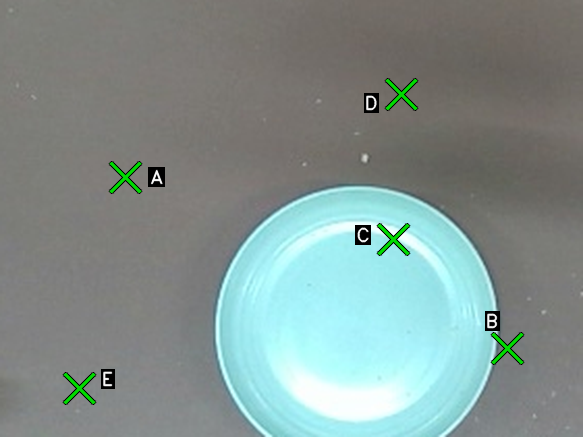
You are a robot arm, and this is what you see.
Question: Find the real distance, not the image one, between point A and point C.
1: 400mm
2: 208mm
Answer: 2

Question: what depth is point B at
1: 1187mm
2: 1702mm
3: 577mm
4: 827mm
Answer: 3

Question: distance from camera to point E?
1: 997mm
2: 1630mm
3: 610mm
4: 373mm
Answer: 3

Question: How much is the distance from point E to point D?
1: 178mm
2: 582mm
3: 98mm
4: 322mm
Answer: 4

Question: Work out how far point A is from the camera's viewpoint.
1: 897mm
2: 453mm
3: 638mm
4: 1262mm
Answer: 3

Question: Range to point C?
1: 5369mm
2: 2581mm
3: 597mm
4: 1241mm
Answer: 3

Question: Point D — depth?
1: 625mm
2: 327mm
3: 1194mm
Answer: 1

